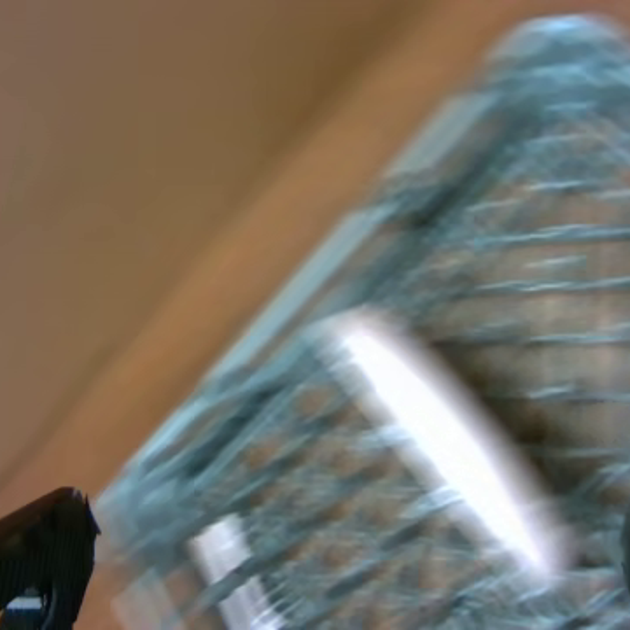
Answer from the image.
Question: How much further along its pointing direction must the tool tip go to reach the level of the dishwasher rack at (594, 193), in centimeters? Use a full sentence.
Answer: The forward distance from the fingertips along the approach axis to the dishwasher rack at (594, 193) is 33.4 centimeters.

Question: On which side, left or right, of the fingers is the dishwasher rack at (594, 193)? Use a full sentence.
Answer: The dishwasher rack at (594, 193) is positioned to the gripper's right.

